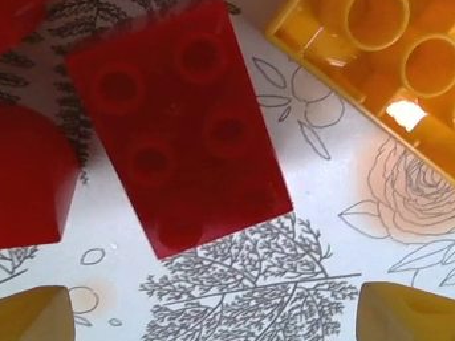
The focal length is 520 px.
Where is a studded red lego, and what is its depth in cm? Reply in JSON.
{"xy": [175, 137], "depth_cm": 10.1}
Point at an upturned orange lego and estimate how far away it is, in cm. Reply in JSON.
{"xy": [427, 64], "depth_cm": 10.3}
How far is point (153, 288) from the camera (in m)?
0.136
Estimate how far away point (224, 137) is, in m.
0.103
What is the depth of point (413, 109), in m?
0.109
